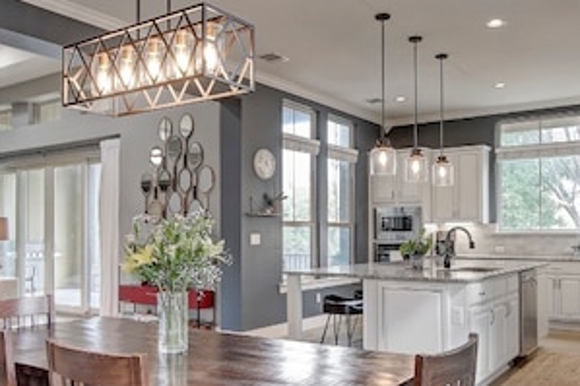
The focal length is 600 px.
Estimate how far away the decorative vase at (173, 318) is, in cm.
233.4
